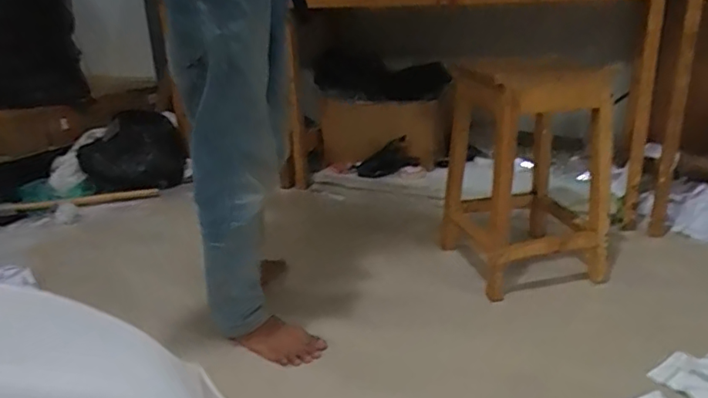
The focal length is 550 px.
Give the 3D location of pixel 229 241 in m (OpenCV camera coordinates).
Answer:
(-0.227, 0.078, 1.009)

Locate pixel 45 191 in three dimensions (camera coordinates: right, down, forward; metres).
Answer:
(-1.099, -0.026, 1.971)

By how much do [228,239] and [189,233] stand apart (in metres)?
0.705

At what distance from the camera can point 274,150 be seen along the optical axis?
1042mm

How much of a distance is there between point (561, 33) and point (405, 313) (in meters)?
1.138

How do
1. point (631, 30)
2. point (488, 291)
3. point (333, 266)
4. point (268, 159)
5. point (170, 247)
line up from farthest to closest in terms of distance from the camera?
point (631, 30) > point (170, 247) > point (333, 266) > point (488, 291) > point (268, 159)

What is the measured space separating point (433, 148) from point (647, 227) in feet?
2.400

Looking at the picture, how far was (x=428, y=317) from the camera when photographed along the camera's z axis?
127.4 cm

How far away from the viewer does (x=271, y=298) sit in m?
1.294

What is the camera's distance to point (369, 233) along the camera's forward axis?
65.10 inches

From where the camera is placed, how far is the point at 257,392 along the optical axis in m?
1.075

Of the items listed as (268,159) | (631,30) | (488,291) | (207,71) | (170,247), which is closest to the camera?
(207,71)

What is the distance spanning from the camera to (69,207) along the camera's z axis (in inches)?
73.76

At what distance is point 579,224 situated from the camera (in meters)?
1.337

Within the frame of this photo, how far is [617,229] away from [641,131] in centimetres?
29.0

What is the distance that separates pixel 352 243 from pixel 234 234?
0.634 meters

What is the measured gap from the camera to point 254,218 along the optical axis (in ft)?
3.304

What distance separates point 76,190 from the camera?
199.5 centimetres

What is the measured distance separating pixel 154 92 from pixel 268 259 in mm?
1276

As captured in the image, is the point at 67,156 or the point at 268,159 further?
the point at 67,156

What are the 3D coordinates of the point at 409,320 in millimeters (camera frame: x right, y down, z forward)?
(127, 279, 1270)

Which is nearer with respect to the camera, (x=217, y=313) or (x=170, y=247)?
(x=217, y=313)

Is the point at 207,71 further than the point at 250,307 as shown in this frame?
No
